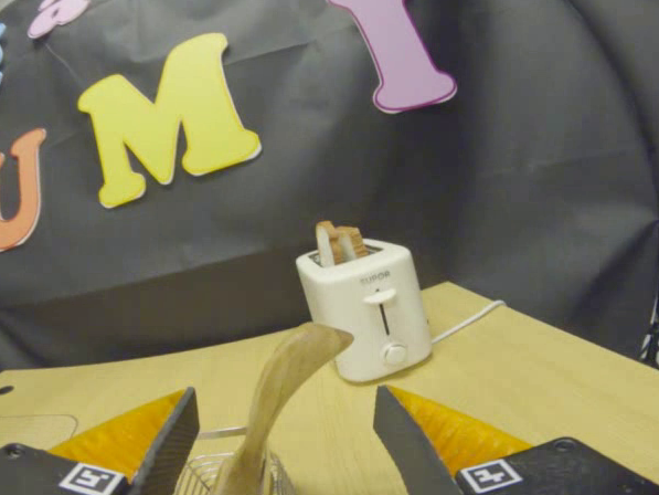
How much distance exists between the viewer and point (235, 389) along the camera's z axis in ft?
1.529

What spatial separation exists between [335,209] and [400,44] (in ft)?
1.188

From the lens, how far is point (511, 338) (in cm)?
42.8

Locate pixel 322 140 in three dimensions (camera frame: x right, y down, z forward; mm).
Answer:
(-7, -202, 582)

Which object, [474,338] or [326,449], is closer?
[326,449]

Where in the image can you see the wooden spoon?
[272,410]

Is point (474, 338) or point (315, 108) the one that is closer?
point (474, 338)

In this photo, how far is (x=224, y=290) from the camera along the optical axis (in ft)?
2.108

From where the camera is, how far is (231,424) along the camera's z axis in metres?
0.370

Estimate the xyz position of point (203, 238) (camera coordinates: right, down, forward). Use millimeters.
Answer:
(-224, -21, 622)

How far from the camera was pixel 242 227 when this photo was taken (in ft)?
2.023

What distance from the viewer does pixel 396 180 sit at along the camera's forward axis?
60.4cm

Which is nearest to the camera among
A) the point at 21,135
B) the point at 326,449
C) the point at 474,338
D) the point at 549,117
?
the point at 326,449

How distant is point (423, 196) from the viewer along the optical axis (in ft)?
2.016

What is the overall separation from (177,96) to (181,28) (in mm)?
196

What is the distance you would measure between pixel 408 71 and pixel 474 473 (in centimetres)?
64.2

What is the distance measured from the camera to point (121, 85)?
23.57 inches

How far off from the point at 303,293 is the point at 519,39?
71.4 cm
